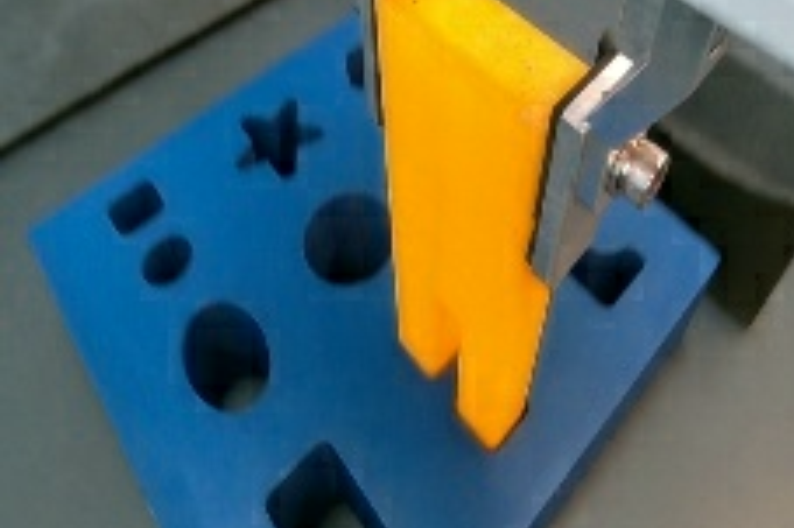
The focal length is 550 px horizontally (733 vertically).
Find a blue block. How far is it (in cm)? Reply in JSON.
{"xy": [183, 277], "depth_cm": 23.6}
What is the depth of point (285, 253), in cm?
24.3
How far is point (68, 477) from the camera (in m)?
0.248
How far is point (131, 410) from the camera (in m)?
0.207
